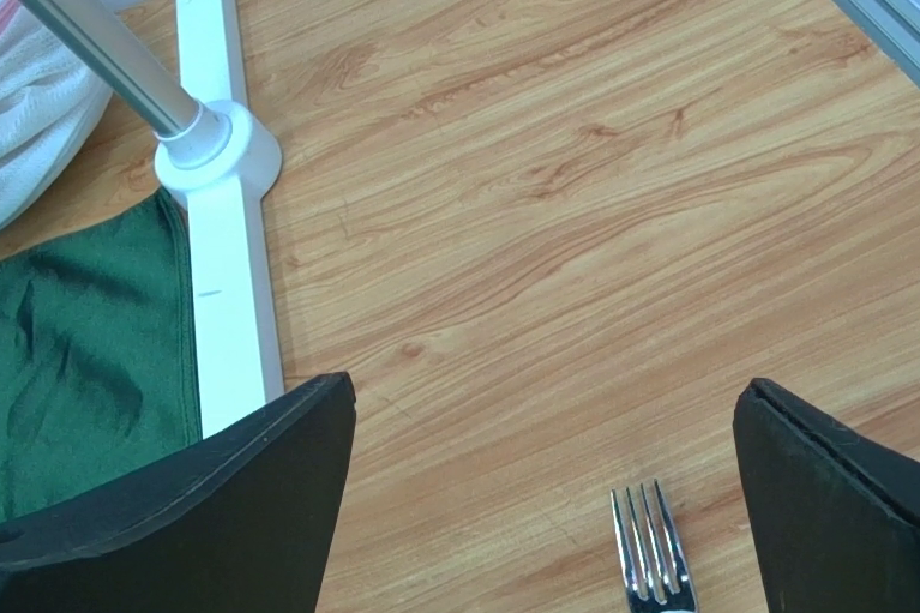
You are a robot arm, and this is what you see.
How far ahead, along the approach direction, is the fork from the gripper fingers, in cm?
1.5 centimeters
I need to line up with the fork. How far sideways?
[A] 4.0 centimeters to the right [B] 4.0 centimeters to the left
A
